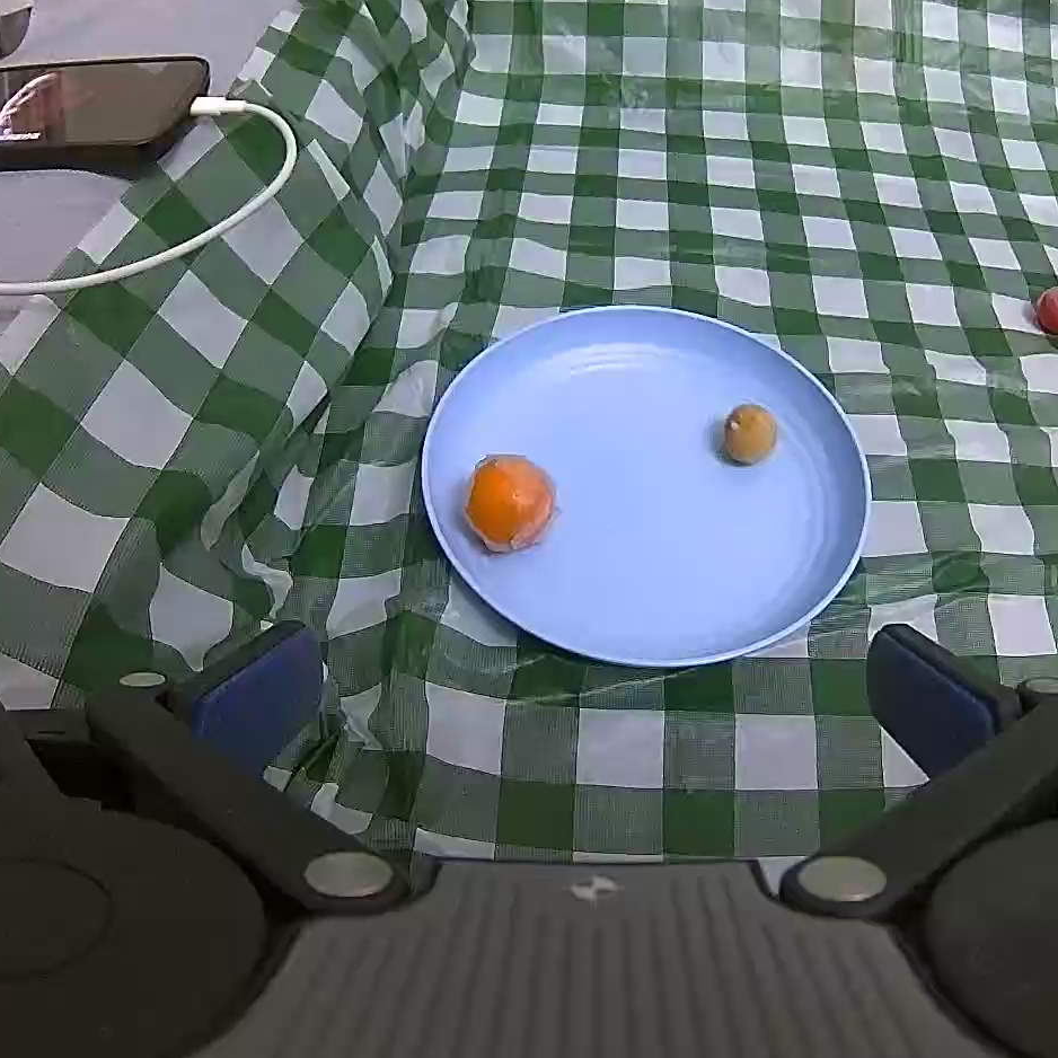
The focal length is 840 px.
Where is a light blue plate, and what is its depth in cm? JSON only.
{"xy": [671, 557], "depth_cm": 35.9}
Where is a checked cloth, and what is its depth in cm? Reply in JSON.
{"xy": [822, 12], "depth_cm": 59.2}
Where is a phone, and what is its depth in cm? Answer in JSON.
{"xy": [76, 114], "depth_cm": 28.4}
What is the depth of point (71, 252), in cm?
25.3
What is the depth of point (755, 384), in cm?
41.7
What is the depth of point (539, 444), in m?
0.391
